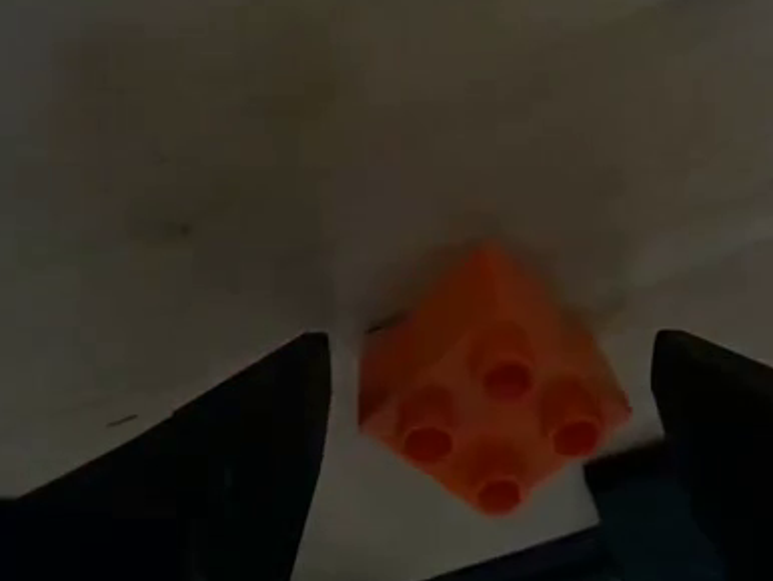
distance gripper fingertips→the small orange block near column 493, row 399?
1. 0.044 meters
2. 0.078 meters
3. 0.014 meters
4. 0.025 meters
3.
